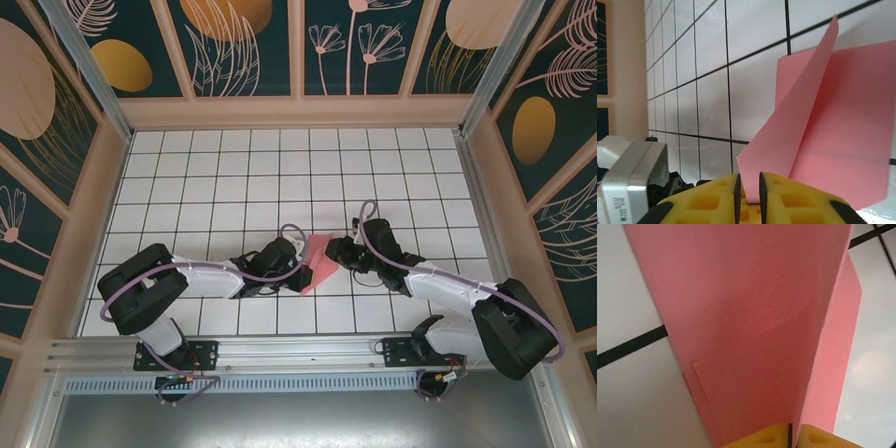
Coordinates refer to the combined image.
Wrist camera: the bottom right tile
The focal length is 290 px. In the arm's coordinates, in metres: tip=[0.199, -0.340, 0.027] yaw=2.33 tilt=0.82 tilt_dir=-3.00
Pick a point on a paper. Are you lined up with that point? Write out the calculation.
Paper: pixel (753, 295)
Spot straight below the gripper: (765, 430)
Error right in the picture ≈ -0.006 m
Error up in the picture ≈ 0.053 m
Picture right, in the arm's axes = (cos(yaw), sin(yaw)) = (cos(2.33), sin(2.33)) = (-0.688, 0.725)
Picture up, in the arm's axes = (-sin(yaw), cos(yaw)) = (-0.725, -0.688)
Move = error right * picture right + error up * picture up = -0.006 * (-0.688, 0.725) + 0.053 * (-0.725, -0.688) = (-0.034, -0.041) m
New position = tip + move = (0.199, -0.340) + (-0.034, -0.041) = (0.165, -0.381) m
Distance to move = sqrt((-0.034)^2 + (-0.041)^2) = 0.053 m
Lined up (within 0.02 m)? 0.053 >= 0.02, so no
